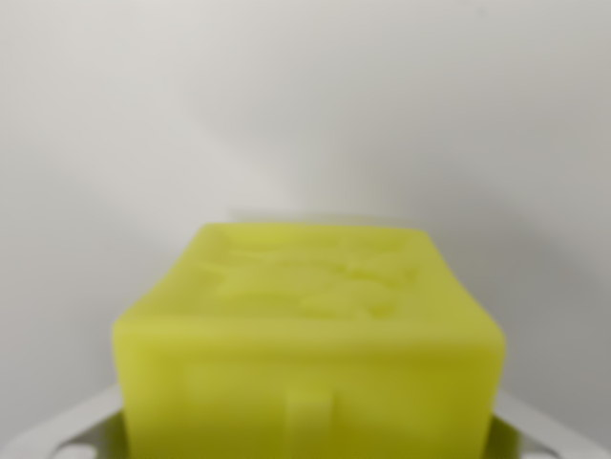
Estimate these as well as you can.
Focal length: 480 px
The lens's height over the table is one hundred twenty-six millimetres.
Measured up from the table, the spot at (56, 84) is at zero millimetres.
